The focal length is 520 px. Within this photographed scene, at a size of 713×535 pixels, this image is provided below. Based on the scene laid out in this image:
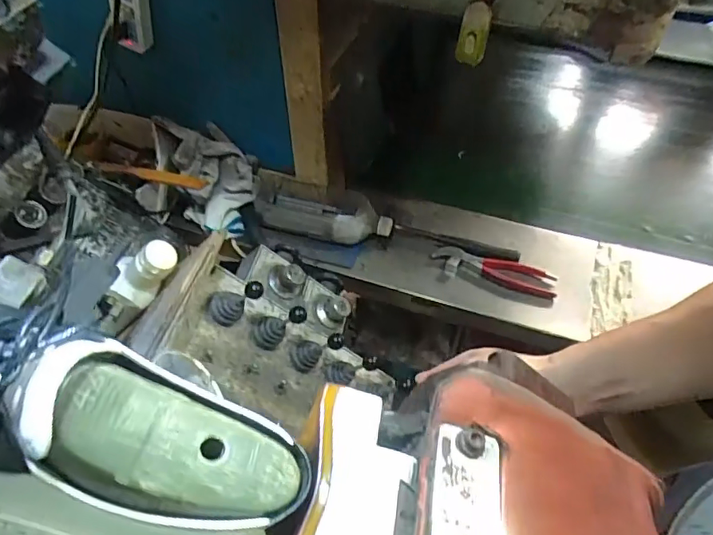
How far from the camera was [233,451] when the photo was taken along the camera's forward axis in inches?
8.26

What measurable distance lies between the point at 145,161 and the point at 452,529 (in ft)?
3.128

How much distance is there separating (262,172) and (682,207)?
0.830 metres

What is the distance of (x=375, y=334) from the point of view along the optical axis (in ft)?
3.662

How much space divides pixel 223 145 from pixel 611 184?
78.6 cm

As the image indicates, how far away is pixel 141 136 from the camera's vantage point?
98.5 centimetres

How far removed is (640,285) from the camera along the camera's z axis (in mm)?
856

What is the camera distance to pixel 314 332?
2.353 ft

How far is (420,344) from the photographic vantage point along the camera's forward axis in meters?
1.113

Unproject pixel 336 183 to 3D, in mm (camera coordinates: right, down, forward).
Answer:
(-39, -165, 1019)

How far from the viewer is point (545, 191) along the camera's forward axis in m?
1.067

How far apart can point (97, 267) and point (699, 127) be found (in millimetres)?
1395

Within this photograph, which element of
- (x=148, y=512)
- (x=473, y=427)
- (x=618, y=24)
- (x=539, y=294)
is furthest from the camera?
(x=539, y=294)

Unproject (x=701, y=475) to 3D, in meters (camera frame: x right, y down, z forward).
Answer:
(0.330, 0.199, 0.498)

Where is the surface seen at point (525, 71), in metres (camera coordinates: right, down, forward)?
(0.463, -0.536, 1.425)

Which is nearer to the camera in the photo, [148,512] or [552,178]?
[148,512]

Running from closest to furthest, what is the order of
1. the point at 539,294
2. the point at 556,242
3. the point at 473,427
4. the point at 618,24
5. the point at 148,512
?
the point at 148,512
the point at 473,427
the point at 618,24
the point at 539,294
the point at 556,242

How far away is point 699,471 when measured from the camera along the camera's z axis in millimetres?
504

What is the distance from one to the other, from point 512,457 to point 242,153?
2.540 feet

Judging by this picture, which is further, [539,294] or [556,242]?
[556,242]

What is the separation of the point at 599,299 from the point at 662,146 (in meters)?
0.617

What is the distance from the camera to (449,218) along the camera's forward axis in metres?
0.935

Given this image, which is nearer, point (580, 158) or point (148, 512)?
point (148, 512)
